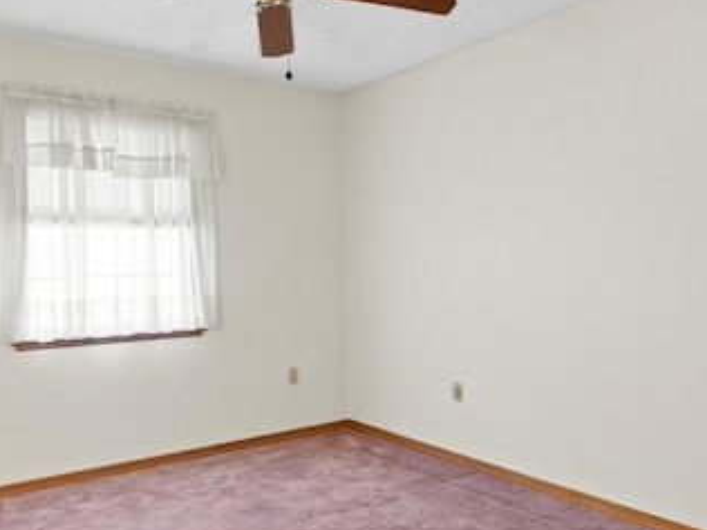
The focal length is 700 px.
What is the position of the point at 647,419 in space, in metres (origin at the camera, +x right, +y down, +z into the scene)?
(1.32, 0.69, 3.10)

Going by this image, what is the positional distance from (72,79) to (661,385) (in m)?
3.46

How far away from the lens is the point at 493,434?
3911 mm

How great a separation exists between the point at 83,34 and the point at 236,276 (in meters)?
1.68

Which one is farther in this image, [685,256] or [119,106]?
[119,106]

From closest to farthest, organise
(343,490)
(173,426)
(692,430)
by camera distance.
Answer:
(692,430) → (343,490) → (173,426)

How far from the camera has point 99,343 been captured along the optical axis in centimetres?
405

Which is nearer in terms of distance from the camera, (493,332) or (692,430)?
(692,430)

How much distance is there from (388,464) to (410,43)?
7.90ft

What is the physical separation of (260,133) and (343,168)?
68 cm

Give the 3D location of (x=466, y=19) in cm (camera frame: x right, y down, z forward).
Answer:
(58, -125, 353)

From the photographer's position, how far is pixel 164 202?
4278 millimetres

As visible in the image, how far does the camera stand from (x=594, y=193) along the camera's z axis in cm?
331

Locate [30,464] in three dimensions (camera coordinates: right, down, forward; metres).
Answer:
(-1.71, 1.06, 3.87)

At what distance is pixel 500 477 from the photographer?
12.5 feet

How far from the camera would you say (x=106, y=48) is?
13.2ft

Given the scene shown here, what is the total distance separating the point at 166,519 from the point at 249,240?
6.27 ft

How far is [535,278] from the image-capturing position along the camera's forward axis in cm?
362

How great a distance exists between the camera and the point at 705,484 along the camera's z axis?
9.44ft

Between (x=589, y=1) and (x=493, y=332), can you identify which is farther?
(x=493, y=332)

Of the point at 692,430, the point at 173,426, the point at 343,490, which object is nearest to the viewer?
the point at 692,430

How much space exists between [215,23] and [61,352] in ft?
6.45

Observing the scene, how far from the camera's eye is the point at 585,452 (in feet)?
11.1
